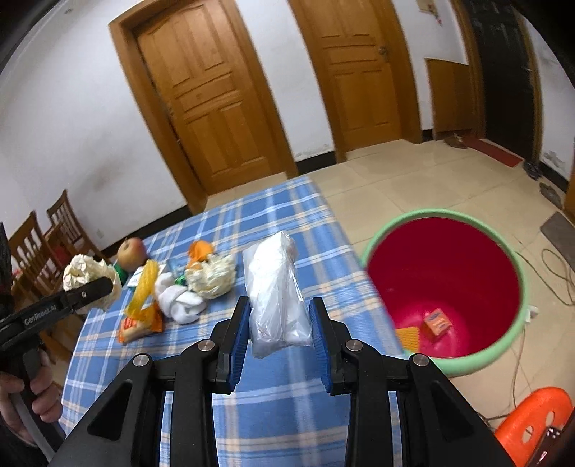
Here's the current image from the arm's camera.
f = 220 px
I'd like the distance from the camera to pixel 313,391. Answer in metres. about 0.158 m
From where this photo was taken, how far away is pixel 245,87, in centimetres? about 145.6 cm
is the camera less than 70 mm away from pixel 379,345 no
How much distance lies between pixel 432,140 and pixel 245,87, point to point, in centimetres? about 187.9 cm
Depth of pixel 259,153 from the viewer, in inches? about 72.9 in
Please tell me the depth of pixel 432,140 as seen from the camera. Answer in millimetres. about 1717 mm
